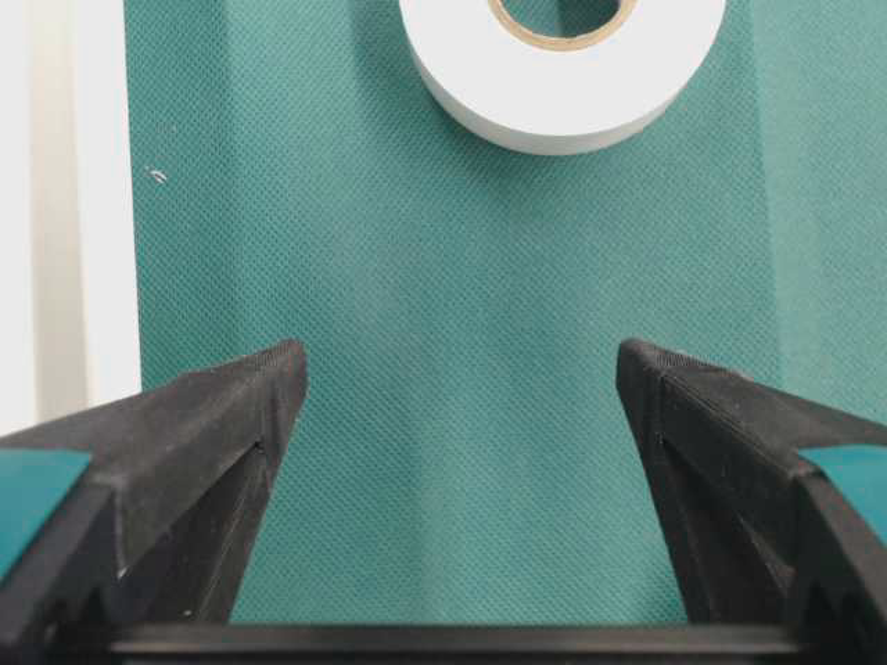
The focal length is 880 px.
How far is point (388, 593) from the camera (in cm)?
21.2
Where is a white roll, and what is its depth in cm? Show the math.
Position in the image: (534, 93)
Edges: (423, 77), (690, 77)
Size in pixels = 690 - 423 = 267 px
Real size ≈ 6.1 cm
Depth = focal length × real size / size in pixels = 880 × 6.1 / 267 = 20.1 cm
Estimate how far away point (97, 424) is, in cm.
11.3
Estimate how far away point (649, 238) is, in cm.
21.6
